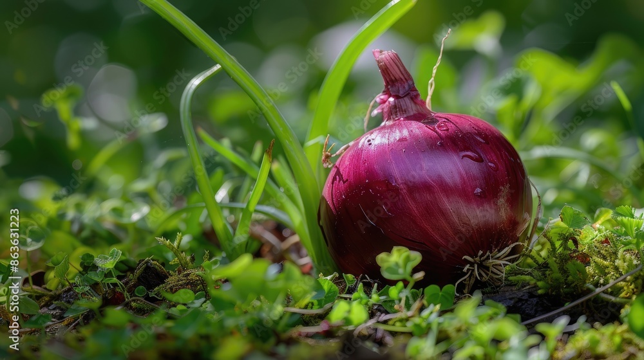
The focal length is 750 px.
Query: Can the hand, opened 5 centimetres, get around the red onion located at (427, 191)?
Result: No
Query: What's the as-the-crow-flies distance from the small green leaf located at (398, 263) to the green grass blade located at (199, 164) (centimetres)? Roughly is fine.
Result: Straight line: 9 centimetres.
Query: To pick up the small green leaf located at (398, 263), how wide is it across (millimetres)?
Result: 13 millimetres wide.
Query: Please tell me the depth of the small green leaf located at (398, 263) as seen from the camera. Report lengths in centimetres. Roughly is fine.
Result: Its depth is about 24 centimetres.
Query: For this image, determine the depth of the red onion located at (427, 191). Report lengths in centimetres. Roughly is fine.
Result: The depth is 27 centimetres.
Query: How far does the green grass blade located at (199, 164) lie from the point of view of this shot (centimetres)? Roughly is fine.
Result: That's 29 centimetres.
